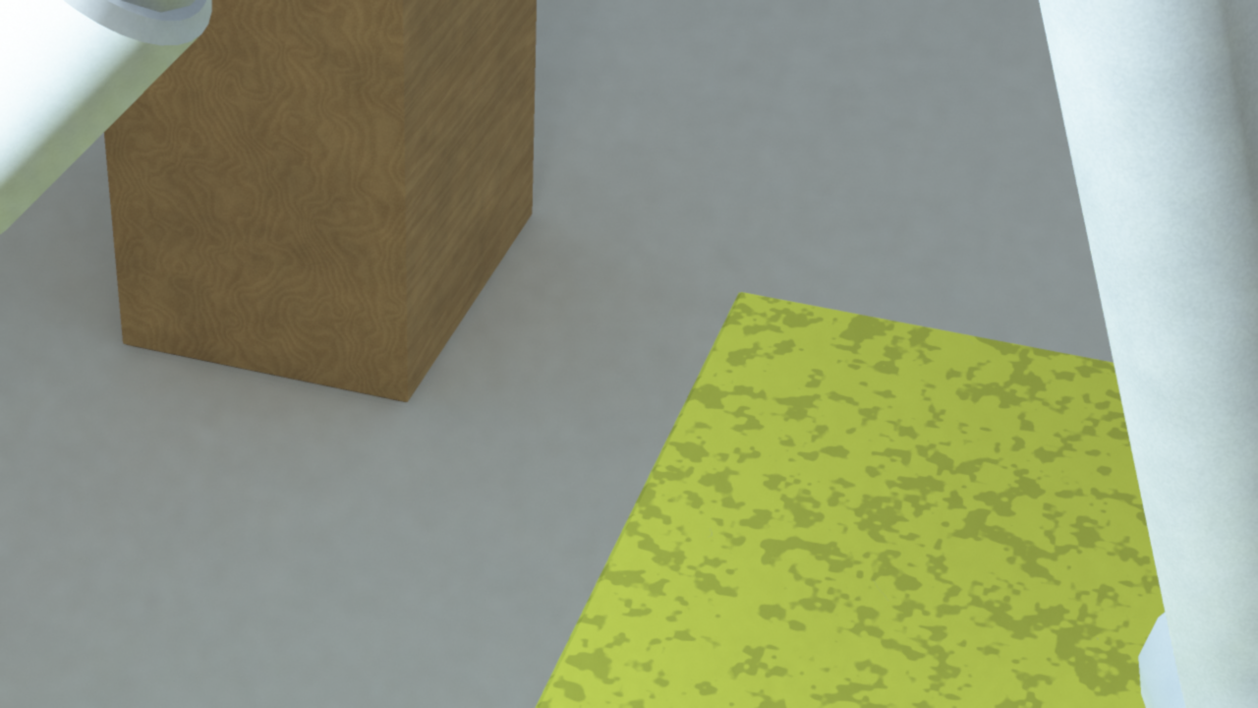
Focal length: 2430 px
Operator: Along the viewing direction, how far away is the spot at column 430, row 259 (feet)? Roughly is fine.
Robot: 8 ft
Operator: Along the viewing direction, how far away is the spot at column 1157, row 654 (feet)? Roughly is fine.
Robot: 2 ft
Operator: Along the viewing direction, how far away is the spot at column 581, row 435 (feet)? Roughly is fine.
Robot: 8 ft
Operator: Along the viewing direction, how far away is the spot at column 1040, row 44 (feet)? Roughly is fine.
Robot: 11 ft
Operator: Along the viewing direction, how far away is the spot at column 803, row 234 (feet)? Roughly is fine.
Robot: 9 ft
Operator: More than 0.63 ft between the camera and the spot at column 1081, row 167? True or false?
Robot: true
